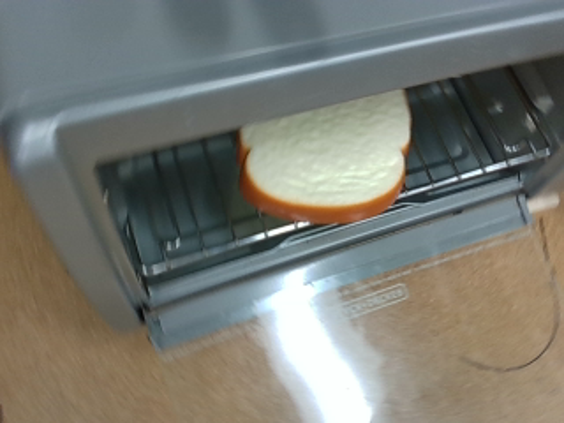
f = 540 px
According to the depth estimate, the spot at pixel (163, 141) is 8.5in from the camera.
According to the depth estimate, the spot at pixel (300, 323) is 16.6in from the camera.
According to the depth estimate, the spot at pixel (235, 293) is 13.9in from the camera.
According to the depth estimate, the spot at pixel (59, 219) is 8.7in from the camera.
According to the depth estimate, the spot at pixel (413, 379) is 16.3in from the camera.
